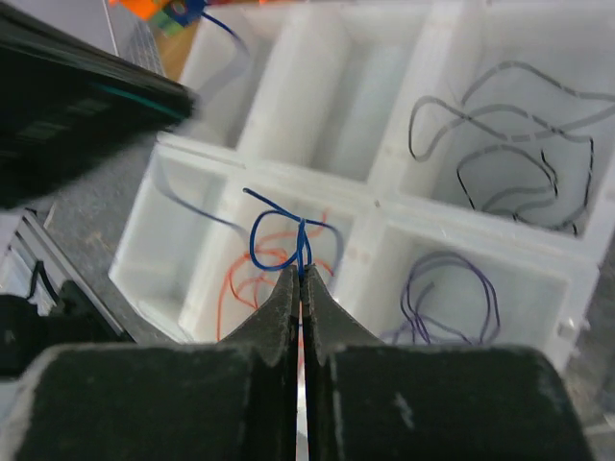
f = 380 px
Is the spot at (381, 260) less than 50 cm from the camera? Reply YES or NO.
YES
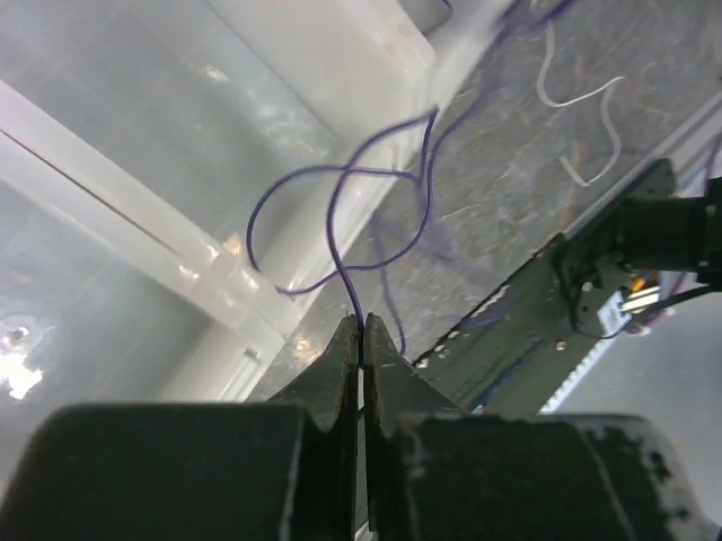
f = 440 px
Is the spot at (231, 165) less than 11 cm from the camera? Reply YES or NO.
NO
